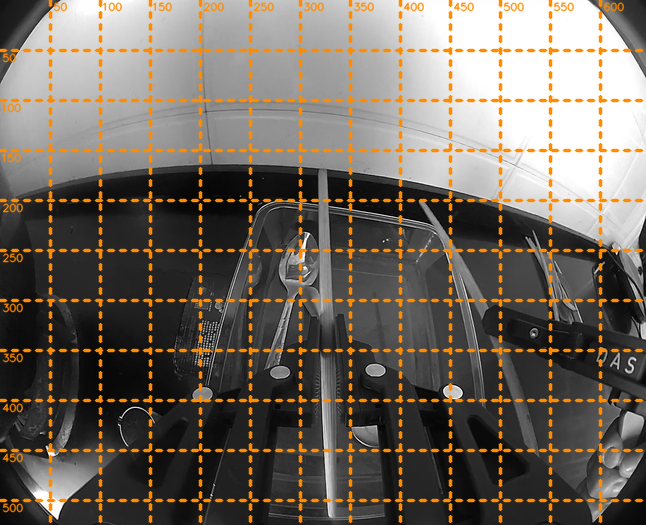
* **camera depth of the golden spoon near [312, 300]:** 9.7 inches
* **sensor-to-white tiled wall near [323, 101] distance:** 9.0 inches
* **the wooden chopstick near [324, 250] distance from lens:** 5.7 inches
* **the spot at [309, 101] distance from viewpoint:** 9.0 inches
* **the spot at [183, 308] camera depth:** 9.2 inches
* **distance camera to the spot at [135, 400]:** 6.6 inches
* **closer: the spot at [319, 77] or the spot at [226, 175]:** the spot at [319, 77]
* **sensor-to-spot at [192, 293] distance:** 9.6 inches
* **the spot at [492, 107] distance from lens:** 8.1 inches
